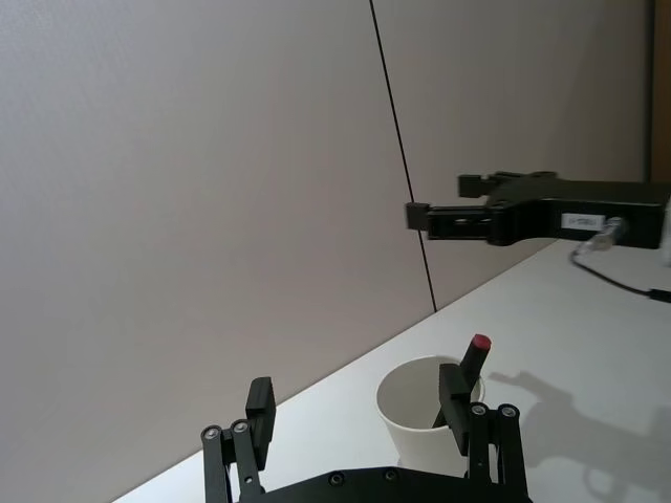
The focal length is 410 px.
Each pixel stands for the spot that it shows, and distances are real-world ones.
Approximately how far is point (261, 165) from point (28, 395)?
33.3cm

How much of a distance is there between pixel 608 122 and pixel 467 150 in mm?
364

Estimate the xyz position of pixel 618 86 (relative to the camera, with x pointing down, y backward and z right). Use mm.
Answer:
(-298, -768, 527)

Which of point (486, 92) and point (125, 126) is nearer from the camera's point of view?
point (125, 126)

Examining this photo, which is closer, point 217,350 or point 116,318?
point 116,318

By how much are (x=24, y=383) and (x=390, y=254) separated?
17.50 inches

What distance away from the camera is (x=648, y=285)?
23.64 inches

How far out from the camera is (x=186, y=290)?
462 mm

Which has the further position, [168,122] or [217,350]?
[217,350]

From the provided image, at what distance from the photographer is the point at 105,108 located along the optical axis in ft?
1.288

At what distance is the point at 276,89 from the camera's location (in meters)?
0.469

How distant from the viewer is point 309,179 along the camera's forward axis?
51.0cm

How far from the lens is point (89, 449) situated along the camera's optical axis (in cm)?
44.1

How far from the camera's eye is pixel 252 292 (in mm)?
501

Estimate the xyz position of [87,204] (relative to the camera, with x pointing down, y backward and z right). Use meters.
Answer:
(-0.039, -0.400, -0.244)

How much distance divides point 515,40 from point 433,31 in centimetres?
16.1

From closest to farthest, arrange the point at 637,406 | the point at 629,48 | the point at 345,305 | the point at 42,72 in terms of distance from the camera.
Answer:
the point at 42,72, the point at 637,406, the point at 345,305, the point at 629,48

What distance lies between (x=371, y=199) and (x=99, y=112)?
1.076 ft

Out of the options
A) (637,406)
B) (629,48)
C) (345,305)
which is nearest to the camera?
(637,406)

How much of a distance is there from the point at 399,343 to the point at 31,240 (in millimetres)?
460

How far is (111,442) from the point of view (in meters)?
0.452

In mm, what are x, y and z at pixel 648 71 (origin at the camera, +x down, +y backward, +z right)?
(-336, -792, 602)

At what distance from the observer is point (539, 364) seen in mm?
504
